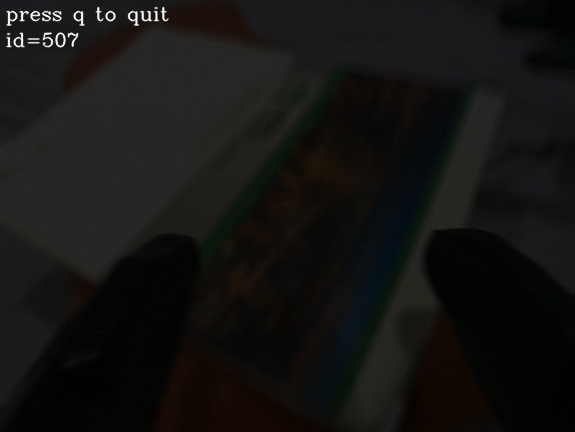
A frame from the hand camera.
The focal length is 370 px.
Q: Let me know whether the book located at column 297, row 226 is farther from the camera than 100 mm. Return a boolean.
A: true
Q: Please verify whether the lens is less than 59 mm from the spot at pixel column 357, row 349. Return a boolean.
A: false
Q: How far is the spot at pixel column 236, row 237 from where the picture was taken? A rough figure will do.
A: Looks like 168 mm.
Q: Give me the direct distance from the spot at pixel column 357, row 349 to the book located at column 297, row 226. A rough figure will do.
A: About 61 mm apart.
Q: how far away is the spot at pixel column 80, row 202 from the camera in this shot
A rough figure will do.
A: The camera is 197 mm from the spot at pixel column 80, row 202.
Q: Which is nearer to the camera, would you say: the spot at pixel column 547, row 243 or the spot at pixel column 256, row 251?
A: The spot at pixel column 256, row 251, it seems.
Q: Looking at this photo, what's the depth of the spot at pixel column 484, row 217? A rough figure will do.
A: The camera is 247 mm from the spot at pixel column 484, row 217.
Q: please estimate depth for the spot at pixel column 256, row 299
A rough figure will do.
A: I'd estimate 147 mm.
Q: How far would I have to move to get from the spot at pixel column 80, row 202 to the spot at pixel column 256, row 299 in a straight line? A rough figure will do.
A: Somewhere around 120 mm.
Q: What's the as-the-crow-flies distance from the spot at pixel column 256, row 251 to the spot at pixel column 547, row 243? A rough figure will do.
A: Around 188 mm.
